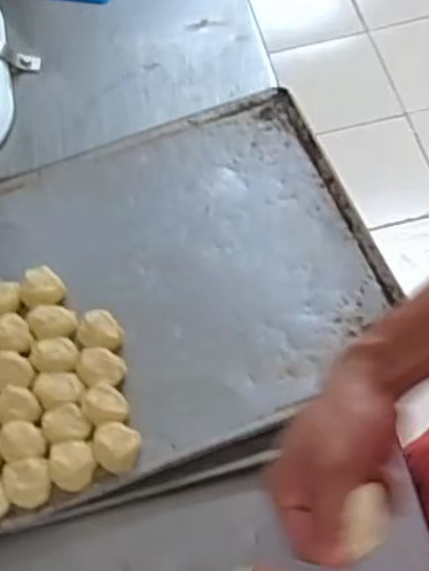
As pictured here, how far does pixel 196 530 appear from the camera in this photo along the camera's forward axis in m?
0.563

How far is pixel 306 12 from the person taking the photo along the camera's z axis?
2.066m

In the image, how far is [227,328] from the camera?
0.630 m

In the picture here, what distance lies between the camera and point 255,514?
561 millimetres

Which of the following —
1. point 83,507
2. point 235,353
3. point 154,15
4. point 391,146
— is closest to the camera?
point 83,507

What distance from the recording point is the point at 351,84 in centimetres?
185.4

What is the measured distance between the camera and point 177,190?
0.706 meters

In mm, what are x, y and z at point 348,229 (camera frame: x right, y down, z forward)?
(120, -48, 664)

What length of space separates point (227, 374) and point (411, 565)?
210mm

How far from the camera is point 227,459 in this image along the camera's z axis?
57.2 centimetres

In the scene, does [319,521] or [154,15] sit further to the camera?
[154,15]

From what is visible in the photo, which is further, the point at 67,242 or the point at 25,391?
the point at 67,242

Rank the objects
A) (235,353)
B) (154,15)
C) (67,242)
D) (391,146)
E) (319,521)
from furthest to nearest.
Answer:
(391,146), (154,15), (67,242), (235,353), (319,521)

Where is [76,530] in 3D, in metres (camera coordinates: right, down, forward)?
(-0.111, 0.197, 0.562)

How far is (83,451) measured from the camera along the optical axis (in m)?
0.566

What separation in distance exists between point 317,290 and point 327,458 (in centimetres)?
26.2

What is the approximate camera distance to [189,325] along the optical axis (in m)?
0.636

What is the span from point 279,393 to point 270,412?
0.019 m

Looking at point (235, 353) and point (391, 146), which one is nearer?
point (235, 353)

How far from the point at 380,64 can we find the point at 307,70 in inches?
7.16

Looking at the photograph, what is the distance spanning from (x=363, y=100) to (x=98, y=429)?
1.456m

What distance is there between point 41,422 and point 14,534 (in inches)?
3.60

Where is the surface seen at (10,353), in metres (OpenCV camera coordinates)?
(-0.173, 0.059, 0.606)
